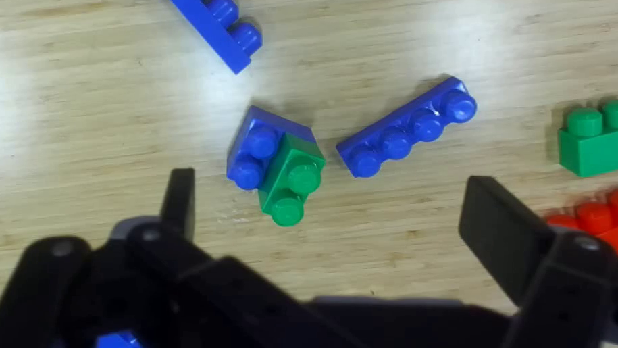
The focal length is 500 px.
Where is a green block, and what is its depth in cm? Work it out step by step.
Position in the image: (605, 151)
Opposite edges: (596, 108), (611, 171)
Apparent size = sqrt((611 - 596)**2 + (171 - 108)**2) = 65 px
Physical size ~ 6.4 cm
Distance from the camera = focal length * physical size / apparent size = 500 * 6.4 / 65 = 49.2 cm
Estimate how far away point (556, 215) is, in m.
0.52
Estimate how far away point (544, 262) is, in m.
0.10
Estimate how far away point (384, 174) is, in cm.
50.5
